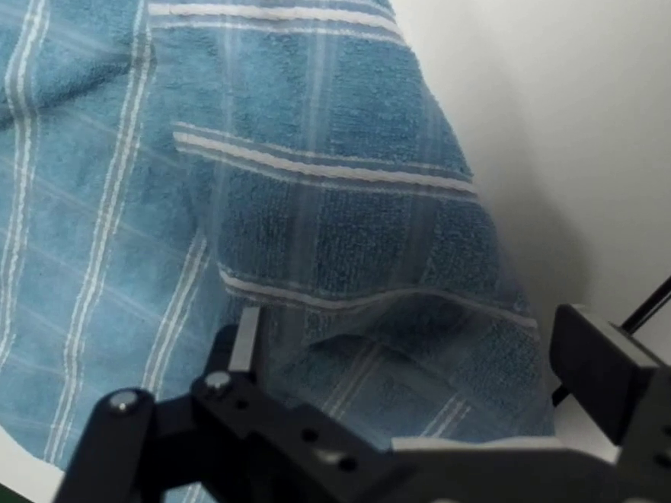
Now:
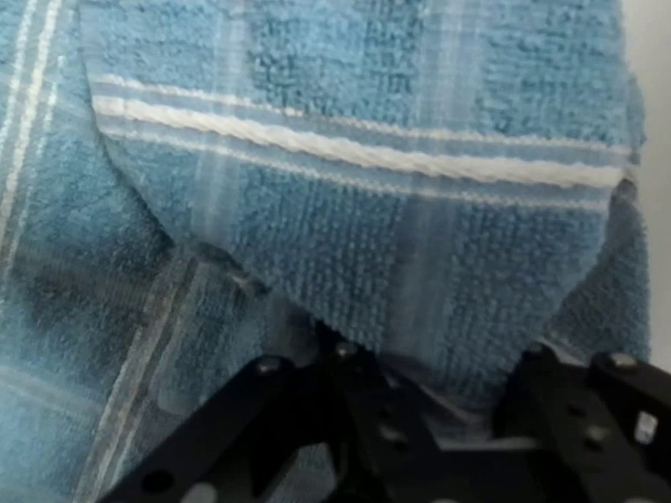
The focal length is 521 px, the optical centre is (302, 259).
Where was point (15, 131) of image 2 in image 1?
[119, 160]
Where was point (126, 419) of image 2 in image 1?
[174, 326]
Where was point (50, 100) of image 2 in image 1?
[136, 145]
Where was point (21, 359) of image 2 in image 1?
[119, 285]
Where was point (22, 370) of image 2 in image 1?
[120, 291]
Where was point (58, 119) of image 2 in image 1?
[140, 155]
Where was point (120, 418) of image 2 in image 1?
[171, 325]
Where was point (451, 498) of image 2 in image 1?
on the gripper
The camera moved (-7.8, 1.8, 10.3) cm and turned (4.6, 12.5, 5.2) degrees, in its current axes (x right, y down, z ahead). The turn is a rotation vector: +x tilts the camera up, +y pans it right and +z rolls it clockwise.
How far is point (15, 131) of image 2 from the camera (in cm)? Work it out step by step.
In image 1: (119, 160)
Lens distortion: small
Without the rotation = (119, 160) rotated by (-4.6, -12.5, -5.2) degrees = (-26, 218)
Shift in y = 218 - 131 = 87 px
Pixels from centre = 218 - 259 = -41 px
Depth = (focal length · move down - pixels from centre · move ahead) / shift = (521 · 1.8 - (-41) · 10.3) / 87 = (937.8 - (-422.3)) / 87 = 1360.1 / 87 = 15.6 cm
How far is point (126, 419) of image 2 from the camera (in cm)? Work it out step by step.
In image 1: (174, 326)
Lens distortion: small
Without the rotation = (174, 326) rotated by (-4.6, -12.5, -5.2) degrees = (51, 395)
Shift in x = 51 - 126 = -75 px
Pixels from centre = 51 - 302 = -251 px
Depth = (focal length · move right - pixels from centre · move ahead) / shift = (521 · (-7.8) - (-251) · 10.3) / (-75) = (-4063.8 - (-2585.3)) / (-75) = -1478.5 / (-75) = 19.7 cm
